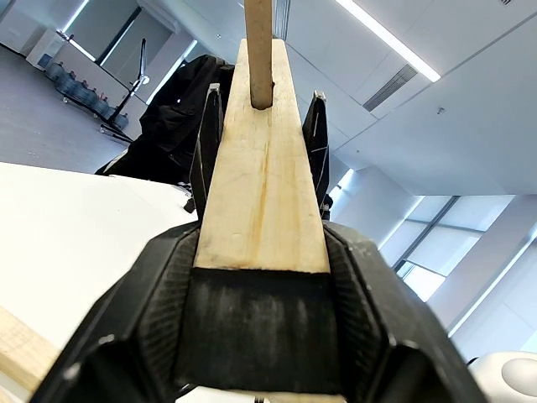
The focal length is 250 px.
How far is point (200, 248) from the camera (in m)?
0.08
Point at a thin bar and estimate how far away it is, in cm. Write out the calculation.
Position in the image: (258, 50)
Edges: (248, 55), (271, 54)
Apparent size = √((271 − 248)² + (55 − 54)²) = 23 px
Actual size ≈ 1.0 cm
Distance = focal length × actual size ÷ apparent size = 250 × 1.0 ÷ 23 = 10.9 cm
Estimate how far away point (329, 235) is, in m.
0.08
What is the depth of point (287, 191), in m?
0.09
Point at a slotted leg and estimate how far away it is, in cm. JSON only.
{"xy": [259, 192], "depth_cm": 9.3}
